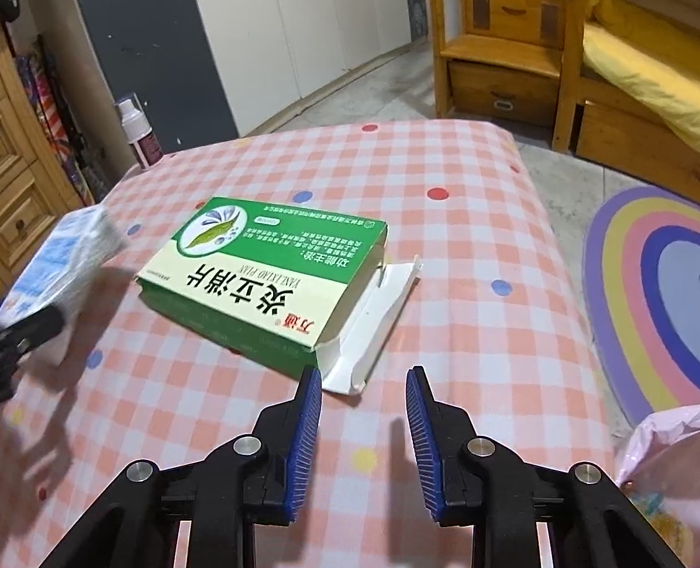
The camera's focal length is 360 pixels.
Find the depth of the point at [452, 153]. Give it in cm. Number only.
27.6
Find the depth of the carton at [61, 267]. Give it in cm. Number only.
17.3
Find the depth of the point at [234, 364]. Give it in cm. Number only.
17.5
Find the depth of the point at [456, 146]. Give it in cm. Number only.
28.3
